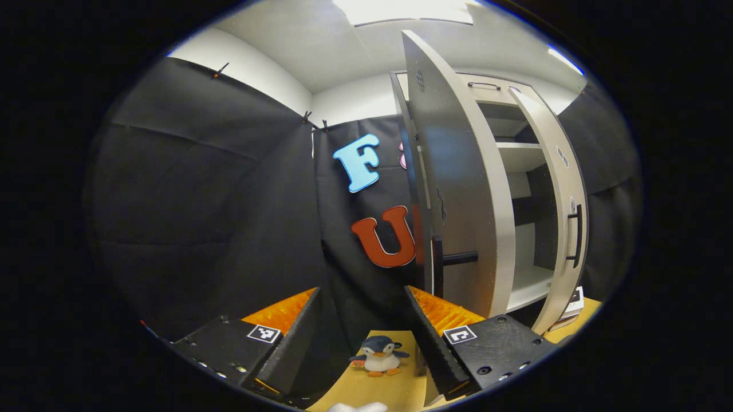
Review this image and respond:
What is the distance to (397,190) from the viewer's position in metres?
0.980

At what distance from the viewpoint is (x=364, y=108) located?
53.37 inches

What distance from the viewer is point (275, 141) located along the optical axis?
72.7cm

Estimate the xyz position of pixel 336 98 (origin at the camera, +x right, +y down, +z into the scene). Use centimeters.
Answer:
(-31.8, -119.1, 142.8)

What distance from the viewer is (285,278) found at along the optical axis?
27.47 inches

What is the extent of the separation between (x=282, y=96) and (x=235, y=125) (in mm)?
938

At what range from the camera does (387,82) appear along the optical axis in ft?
4.413

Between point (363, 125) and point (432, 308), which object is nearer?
point (432, 308)

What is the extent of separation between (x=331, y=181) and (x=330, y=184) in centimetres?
2.0

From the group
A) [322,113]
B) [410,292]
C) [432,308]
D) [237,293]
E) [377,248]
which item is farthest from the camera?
[322,113]

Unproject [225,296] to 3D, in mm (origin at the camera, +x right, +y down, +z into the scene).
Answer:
(-493, 336, 414)

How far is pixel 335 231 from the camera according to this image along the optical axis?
100.4 centimetres

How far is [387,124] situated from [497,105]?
2.511 ft

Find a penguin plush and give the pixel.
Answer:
[379, 355]

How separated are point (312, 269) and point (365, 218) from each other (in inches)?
16.67

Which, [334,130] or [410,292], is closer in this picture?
[410,292]

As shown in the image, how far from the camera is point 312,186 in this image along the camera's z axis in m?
1.006

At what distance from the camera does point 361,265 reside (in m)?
0.978
